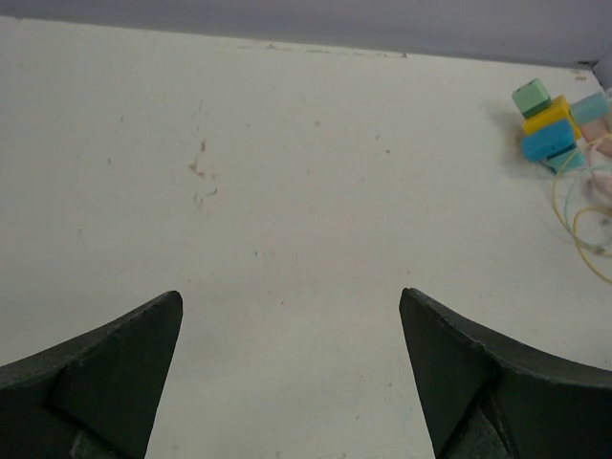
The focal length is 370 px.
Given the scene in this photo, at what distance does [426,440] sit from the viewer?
0.382 m

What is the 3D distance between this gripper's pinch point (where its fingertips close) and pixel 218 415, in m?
0.259

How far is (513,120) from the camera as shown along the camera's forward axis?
63.7cm

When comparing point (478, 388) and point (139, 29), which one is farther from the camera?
point (139, 29)

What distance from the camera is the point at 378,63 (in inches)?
24.04

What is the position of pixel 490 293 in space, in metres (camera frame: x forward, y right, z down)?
(0.478, 0.229, 0.078)

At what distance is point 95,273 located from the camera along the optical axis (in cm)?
37.1

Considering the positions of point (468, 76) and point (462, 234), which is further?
point (468, 76)

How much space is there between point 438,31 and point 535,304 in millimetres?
484

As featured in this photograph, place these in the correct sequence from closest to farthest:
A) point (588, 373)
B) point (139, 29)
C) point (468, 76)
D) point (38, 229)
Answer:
1. point (588, 373)
2. point (38, 229)
3. point (139, 29)
4. point (468, 76)

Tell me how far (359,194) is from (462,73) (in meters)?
0.353

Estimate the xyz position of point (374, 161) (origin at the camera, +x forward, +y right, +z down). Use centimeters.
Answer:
(52.2, 8.7, -10.0)

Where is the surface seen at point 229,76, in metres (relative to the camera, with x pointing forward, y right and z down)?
(0.522, -0.116, -0.220)

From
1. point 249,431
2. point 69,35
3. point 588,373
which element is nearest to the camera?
point 588,373

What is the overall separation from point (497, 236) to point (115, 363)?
52.7cm

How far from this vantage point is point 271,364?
37.6cm

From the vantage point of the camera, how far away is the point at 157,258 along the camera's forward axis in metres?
0.392

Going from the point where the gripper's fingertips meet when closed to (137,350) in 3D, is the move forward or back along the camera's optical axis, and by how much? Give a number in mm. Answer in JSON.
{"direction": "back", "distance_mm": 40}

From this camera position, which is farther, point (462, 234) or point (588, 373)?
point (462, 234)

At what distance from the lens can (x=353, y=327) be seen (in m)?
0.414

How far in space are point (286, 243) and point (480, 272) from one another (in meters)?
0.260

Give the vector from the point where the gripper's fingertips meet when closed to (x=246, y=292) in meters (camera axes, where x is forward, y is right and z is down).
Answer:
(0.253, -0.063, 0.040)

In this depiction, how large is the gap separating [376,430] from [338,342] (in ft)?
0.307

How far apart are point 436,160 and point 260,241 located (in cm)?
29.7

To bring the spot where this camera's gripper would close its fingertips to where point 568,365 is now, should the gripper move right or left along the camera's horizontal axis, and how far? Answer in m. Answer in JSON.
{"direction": "right", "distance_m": 0.060}

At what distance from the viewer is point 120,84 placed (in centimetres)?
47.1

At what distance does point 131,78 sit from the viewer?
1.573 ft
